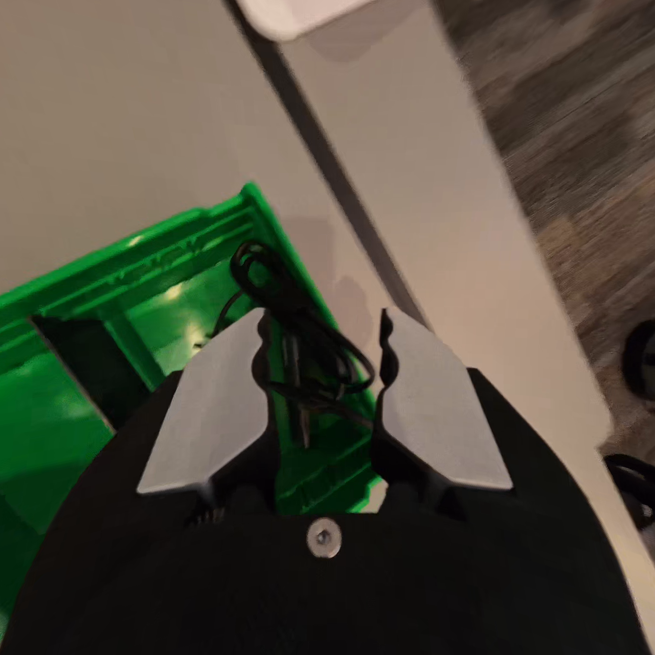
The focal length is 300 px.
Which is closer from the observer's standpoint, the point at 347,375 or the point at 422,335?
the point at 422,335

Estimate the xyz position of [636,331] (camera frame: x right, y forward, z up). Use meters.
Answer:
(1.376, 1.330, -0.016)

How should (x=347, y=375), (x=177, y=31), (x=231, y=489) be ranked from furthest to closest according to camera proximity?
(x=177, y=31), (x=347, y=375), (x=231, y=489)

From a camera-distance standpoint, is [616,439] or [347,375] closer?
[347,375]

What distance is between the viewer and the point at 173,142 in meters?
0.25

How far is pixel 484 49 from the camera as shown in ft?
3.59

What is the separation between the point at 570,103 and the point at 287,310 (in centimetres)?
166.2

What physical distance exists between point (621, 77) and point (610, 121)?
19.0 centimetres

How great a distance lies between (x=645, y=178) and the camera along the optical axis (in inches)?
51.21

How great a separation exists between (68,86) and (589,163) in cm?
168.9

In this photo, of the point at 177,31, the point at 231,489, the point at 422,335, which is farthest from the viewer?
the point at 177,31

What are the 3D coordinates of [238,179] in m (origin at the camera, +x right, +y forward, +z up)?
(-0.078, 0.264, 0.130)

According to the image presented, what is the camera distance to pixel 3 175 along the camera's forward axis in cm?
22.7

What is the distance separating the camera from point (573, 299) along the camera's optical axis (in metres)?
1.25

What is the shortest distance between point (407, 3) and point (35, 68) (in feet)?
1.06

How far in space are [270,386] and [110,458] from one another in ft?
0.48

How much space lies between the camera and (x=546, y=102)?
1168 mm

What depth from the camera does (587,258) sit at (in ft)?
4.12

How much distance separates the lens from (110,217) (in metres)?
0.24

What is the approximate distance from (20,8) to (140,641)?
0.39 m

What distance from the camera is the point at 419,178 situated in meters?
0.30

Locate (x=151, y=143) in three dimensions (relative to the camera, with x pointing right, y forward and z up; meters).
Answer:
(-0.145, 0.247, 0.151)

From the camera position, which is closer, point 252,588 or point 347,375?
point 252,588
